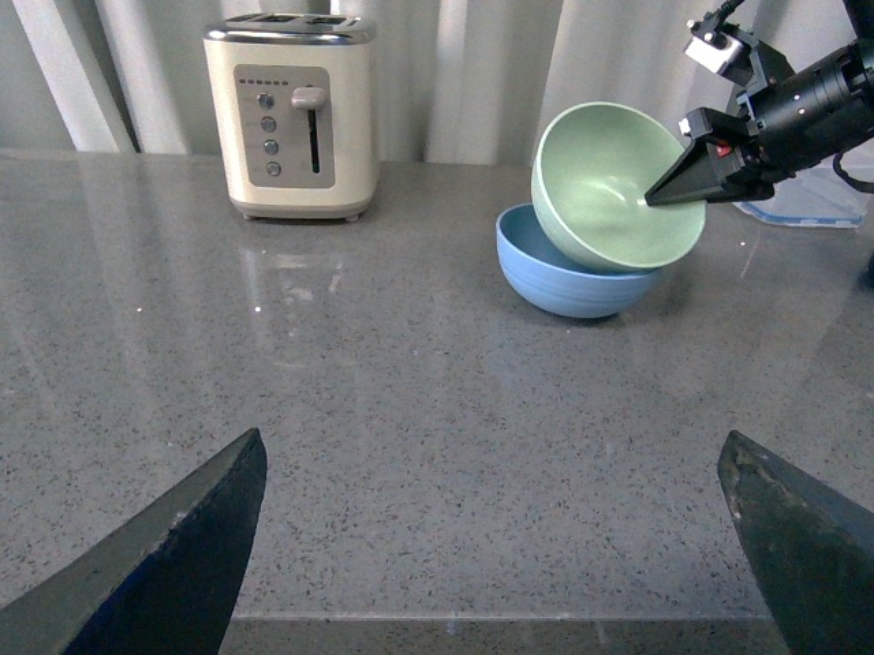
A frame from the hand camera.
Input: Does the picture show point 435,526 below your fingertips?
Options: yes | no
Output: yes
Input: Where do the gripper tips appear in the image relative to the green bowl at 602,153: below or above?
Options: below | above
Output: below
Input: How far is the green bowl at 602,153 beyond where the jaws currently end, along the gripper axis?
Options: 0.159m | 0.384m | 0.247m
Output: 0.384m
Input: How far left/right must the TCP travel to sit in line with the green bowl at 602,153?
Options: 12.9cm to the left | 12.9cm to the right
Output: 12.9cm to the right
